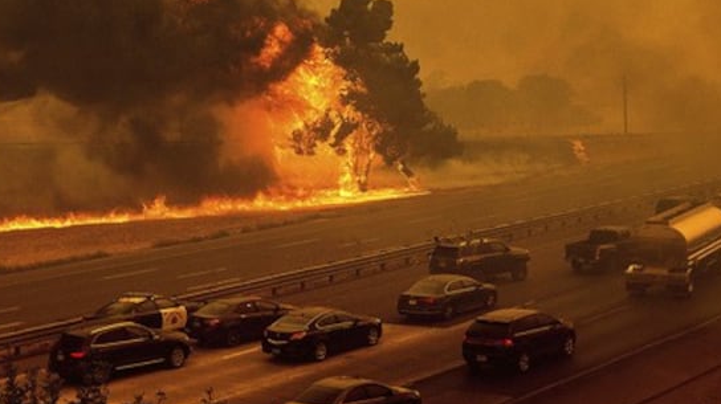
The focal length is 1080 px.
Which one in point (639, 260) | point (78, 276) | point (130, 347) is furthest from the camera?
point (78, 276)

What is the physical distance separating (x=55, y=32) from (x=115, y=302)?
42.0 m

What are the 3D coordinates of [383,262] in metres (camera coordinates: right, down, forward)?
(0.93, 2.39, 42.63)

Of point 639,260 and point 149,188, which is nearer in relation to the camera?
point 639,260

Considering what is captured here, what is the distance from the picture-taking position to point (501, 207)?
2489 inches

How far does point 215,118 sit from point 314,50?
8831 millimetres

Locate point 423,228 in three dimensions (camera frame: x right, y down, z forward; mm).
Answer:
(3216, 1337, 54847)

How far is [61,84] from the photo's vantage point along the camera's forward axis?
71.1 metres

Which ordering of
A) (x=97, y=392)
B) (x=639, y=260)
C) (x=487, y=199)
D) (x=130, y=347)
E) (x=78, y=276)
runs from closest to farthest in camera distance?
(x=97, y=392)
(x=130, y=347)
(x=639, y=260)
(x=78, y=276)
(x=487, y=199)

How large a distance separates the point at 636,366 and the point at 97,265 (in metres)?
27.9

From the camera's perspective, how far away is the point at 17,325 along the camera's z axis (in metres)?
34.6

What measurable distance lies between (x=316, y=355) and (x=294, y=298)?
30.7 ft

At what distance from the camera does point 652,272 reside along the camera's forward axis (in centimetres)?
3532

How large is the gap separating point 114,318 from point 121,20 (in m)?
44.1

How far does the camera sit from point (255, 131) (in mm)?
78194

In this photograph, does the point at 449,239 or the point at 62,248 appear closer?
the point at 449,239

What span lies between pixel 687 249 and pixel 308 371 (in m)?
15.2

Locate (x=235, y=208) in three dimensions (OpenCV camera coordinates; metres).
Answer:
(-8.16, 0.40, 71.41)

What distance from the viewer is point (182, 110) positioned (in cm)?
7537

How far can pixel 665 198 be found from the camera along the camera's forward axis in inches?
2220

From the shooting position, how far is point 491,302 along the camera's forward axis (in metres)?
34.6

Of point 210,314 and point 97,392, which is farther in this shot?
point 210,314

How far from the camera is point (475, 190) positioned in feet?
250
